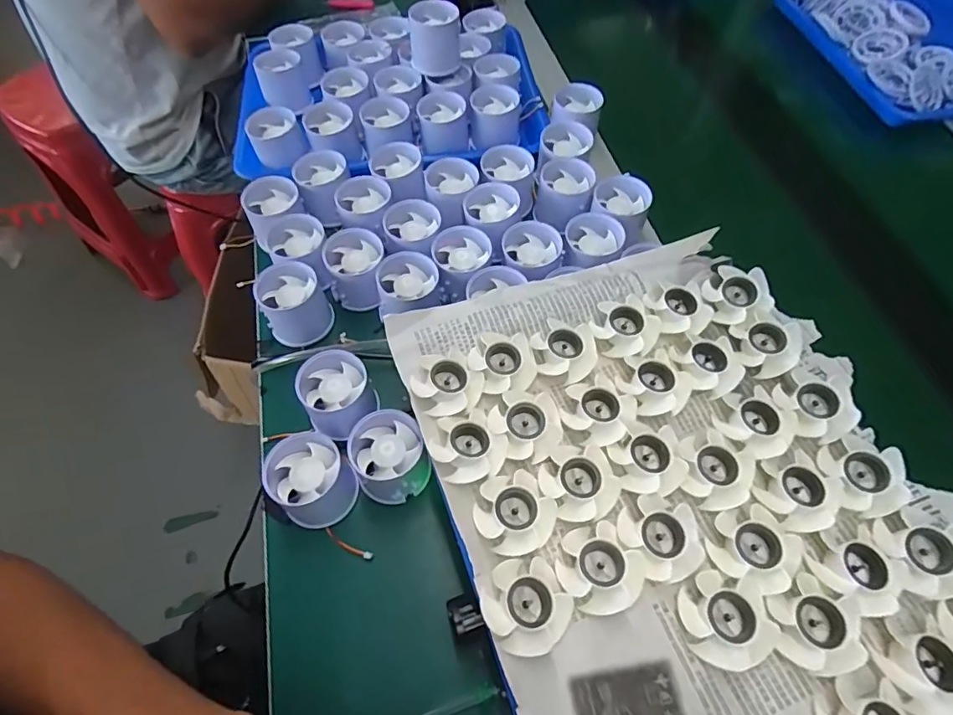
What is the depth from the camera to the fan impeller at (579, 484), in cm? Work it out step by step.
Edge pixels: (538, 482), (620, 482)
Actual size across the line of sight ~ 4.6 cm
Size in the image = 620 - 538 = 82 px
Focal length ~ 520 px
Depth = focal length * actual size / size in the image = 520 * 4.6 / 82 = 29.2 cm
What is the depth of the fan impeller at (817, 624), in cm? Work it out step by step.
Edge pixels: (813, 576), (813, 674)
Actual size across the line of sight ~ 4.9 cm
Size in the image = 674 - 576 = 98 px
Depth = focal length * actual size / size in the image = 520 * 4.9 / 98 = 26.0 cm
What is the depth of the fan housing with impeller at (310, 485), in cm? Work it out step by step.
Edge pixels: (310, 430), (310, 529)
Actual size across the line of sight ~ 7.0 cm
Size in the image = 529 - 430 = 99 px
Depth = focal length * actual size / size in the image = 520 * 7.0 / 99 = 36.8 cm
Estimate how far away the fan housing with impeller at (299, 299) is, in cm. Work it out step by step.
Edge pixels: (273, 264), (314, 343)
Actual size across the line of sight ~ 7.7 cm
Size in the image = sqrt((314 - 273)**2 + (343 - 264)**2) = 89 px
Depth = focal length * actual size / size in the image = 520 * 7.7 / 89 = 45.0 cm
